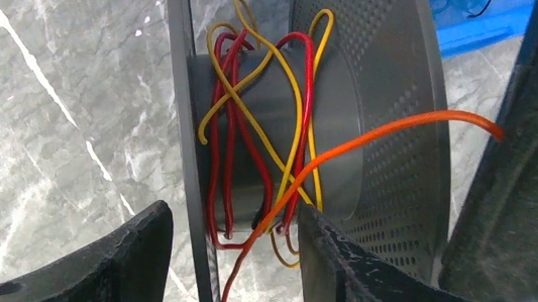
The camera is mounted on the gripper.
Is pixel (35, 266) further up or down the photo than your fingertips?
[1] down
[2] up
[1] down

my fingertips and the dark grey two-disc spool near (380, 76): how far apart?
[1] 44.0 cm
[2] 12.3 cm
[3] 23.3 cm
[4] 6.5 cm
[4] 6.5 cm

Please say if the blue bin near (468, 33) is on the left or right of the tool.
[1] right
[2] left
[1] right

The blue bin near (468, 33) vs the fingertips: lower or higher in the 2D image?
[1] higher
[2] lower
[1] higher

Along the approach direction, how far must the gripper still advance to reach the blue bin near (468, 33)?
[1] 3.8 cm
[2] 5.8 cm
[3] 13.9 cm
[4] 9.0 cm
[3] 13.9 cm

